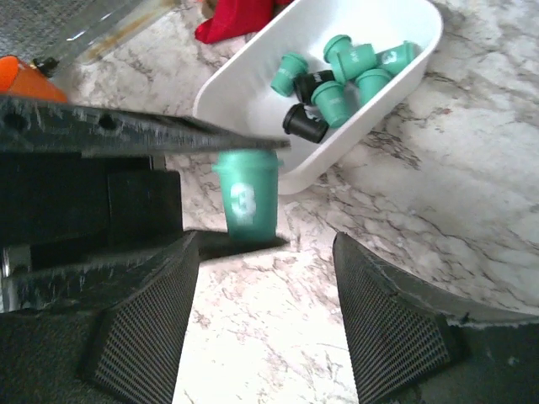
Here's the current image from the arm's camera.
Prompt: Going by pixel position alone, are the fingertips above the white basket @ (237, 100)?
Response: No.

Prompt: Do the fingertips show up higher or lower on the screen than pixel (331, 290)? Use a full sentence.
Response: The fingertips are higher in the image.

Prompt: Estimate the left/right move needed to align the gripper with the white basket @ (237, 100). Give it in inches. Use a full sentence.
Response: The lateral offset of the white basket @ (237, 100) from the gripper fingertips is 1.4 in left.

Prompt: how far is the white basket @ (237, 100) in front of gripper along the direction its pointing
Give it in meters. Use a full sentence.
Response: Measured along the approach axis, the fingertips are short of the white basket @ (237, 100) by 0.269 m.

